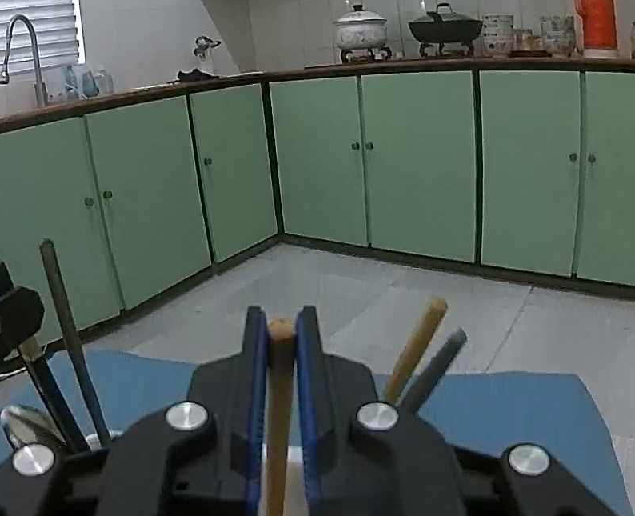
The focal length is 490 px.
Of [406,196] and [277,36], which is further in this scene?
[277,36]

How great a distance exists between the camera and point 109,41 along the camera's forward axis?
1910 mm

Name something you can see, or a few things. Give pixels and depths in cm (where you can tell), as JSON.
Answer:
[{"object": "blue mat", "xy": [501, 414], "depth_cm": 39.9}, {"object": "wooden-handled utensil", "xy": [277, 446]}]

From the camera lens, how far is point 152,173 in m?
1.624

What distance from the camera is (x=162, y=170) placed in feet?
5.463

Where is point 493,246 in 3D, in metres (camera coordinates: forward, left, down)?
(1.676, -0.627, -0.032)

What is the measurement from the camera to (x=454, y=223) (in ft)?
5.699

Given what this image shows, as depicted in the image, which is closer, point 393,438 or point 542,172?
point 393,438

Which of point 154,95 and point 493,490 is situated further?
point 154,95

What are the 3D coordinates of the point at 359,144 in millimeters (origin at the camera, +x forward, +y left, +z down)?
(1855, -164, -433)

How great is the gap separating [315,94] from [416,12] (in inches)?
25.96

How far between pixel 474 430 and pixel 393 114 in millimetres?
1495

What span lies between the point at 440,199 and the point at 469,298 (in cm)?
36.9

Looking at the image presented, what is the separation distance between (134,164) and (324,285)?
2.667ft

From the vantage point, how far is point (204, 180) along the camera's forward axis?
6.035ft

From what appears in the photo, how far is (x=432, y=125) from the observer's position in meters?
1.645

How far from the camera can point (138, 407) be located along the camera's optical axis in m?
0.442

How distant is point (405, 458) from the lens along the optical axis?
72mm
